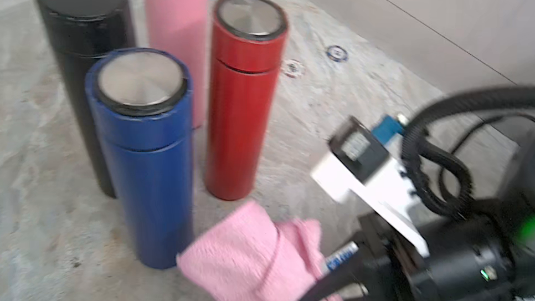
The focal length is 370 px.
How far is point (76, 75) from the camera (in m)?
0.291
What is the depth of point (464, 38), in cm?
65.0
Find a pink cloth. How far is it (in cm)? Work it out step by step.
Pixel: (255, 261)
Endpoints: (224, 219), (298, 299)
Apparent size = √((298 − 224)² + (299 − 219)²) = 109 px
Actual size ≈ 7.8 cm
Depth = focal length × actual size ÷ apparent size = 370 × 7.8 ÷ 109 = 26.5 cm
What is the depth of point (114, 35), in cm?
27.6
